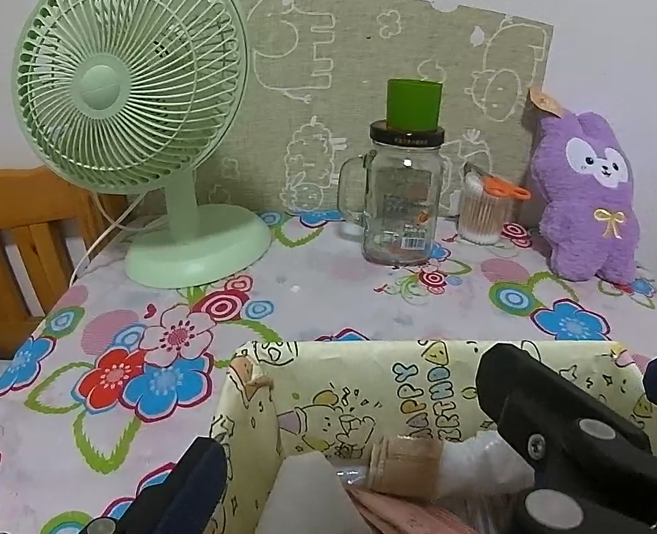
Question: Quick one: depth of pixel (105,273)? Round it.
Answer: Estimated at 43 cm.

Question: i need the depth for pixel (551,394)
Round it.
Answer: I'd say 8 cm.

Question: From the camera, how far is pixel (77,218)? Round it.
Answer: I'd estimate 53 cm.

